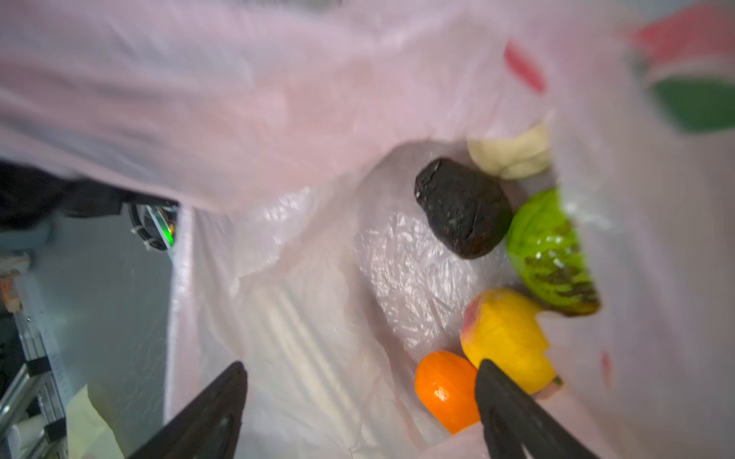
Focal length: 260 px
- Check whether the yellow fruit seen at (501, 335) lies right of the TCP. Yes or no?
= Yes
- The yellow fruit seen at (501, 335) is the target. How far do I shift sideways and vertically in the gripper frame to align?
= Right 90 mm, down 46 mm
